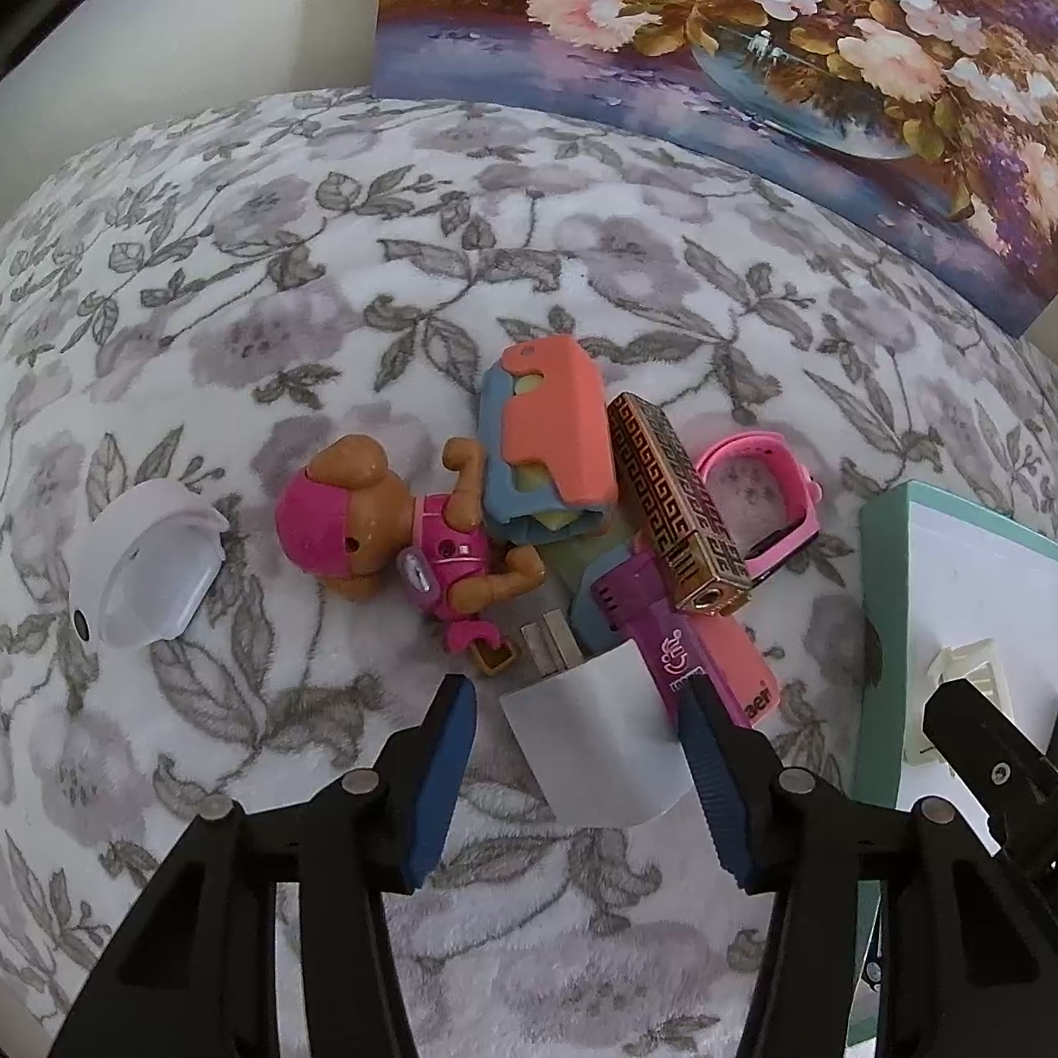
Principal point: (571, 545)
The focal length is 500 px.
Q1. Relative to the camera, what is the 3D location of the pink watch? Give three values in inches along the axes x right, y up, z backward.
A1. (3.0, 1.7, -7.1)

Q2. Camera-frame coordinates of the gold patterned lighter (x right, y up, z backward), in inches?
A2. (1.1, 0.6, -5.5)

